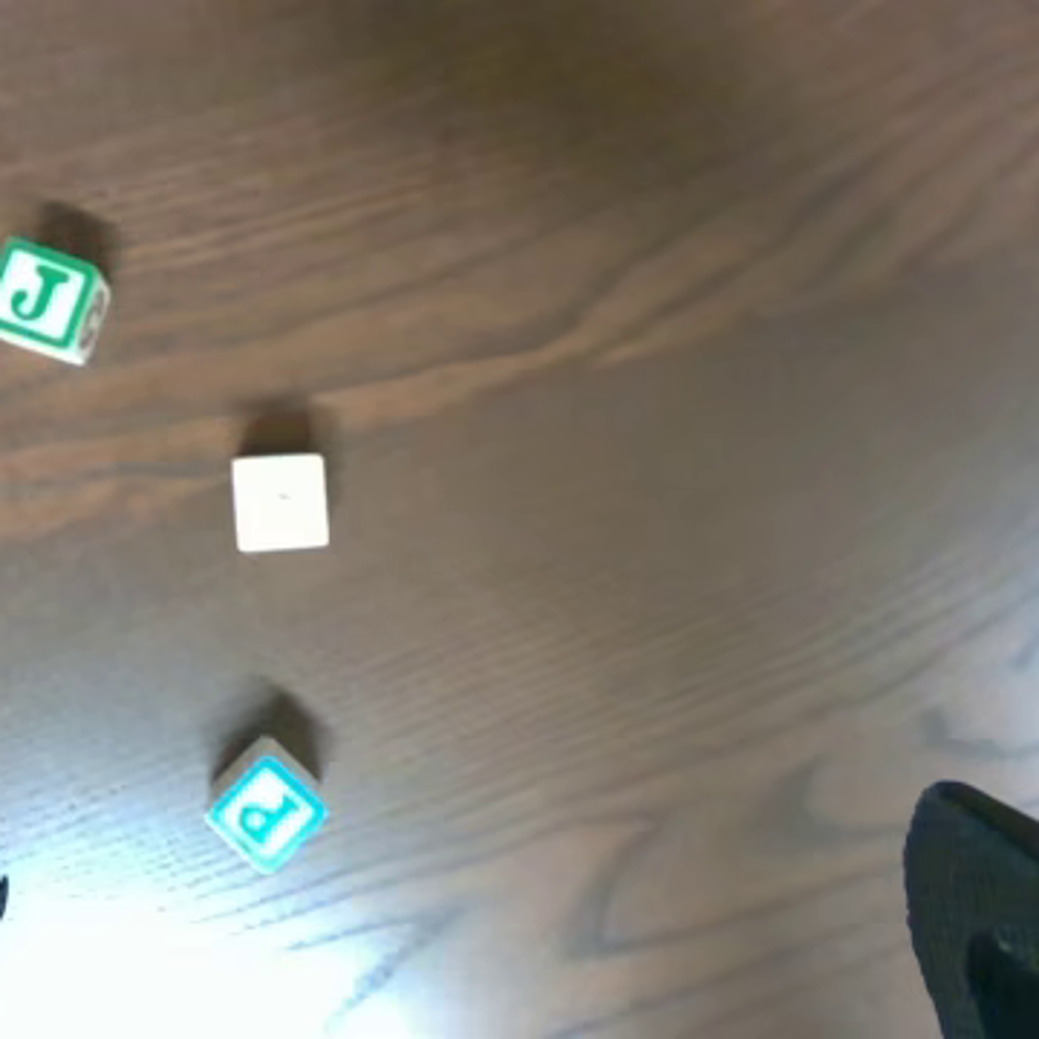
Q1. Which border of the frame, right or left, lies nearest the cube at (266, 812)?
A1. left

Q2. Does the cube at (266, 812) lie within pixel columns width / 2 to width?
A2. no

